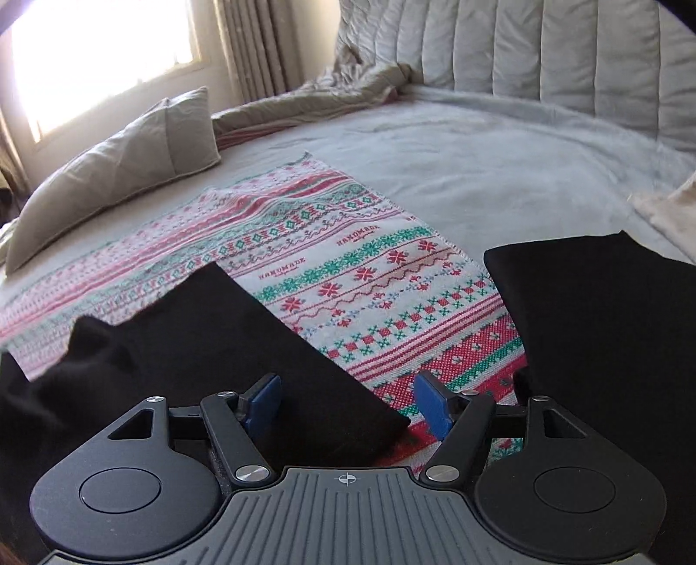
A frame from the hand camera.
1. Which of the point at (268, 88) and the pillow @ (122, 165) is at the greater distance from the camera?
The point at (268, 88) is the more distant one.
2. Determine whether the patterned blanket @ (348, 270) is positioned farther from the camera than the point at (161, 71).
Nope.
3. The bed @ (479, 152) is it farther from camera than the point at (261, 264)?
Yep.
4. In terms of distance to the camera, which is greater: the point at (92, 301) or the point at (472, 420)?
Looks like the point at (92, 301).
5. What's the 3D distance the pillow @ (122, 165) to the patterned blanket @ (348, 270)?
62.2 cm or so.
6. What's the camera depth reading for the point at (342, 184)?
It's roughly 36.1 cm from the lens.
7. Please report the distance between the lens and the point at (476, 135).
It's roughly 47.9 cm from the lens.
